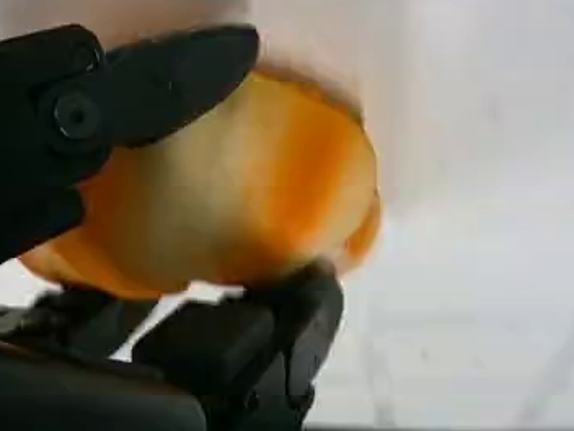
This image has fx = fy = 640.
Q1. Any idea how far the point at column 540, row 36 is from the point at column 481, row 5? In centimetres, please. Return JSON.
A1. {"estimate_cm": 1.7}

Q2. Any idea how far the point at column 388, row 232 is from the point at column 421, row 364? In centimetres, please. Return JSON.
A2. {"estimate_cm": 13.8}

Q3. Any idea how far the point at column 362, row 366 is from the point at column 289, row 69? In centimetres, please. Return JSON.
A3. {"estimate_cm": 22.8}

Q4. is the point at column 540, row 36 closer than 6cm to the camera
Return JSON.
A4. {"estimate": false}

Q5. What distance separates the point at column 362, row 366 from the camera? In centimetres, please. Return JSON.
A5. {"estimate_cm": 34.9}

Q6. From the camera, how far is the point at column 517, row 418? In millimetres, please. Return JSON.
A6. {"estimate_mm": 407}

